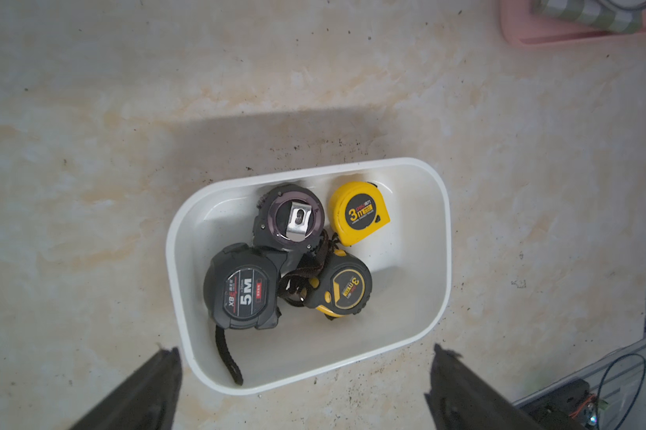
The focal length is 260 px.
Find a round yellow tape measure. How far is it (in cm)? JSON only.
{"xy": [357, 208], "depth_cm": 25.3}
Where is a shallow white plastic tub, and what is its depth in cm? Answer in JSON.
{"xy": [310, 344], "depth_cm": 24.3}
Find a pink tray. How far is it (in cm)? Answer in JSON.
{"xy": [530, 30], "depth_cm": 30.6}
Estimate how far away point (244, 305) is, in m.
0.223
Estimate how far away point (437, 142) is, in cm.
30.7
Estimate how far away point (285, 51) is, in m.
0.250
